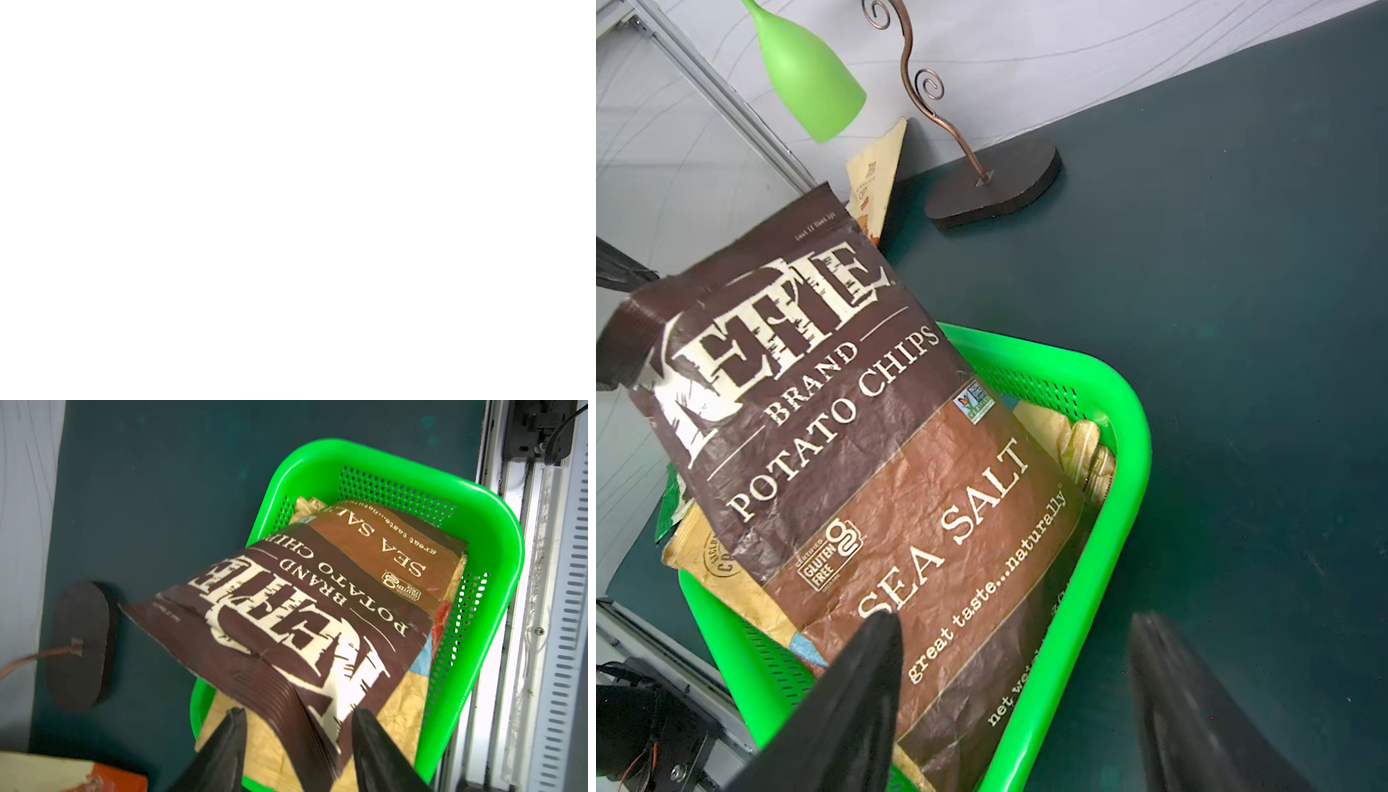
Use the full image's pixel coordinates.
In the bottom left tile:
Prompt: In the wrist camera image, what side-to-side and up-down translation aligns the tool tip with the green basket at pixel (502, 546)? Tell me briefly.
Response: Roughly 7.7 inches to the right and 1.1 inches up.

Prompt: distance left right from fingers to the brown Kettle bag at pixel (313, 608)? Tell me briefly.
Response: 0.4 inches to the right or so.

Prompt: Depth estimate for the green basket at pixel (502, 546), please. Answer in a sentence.
Response: I'd say 8.5 inches.

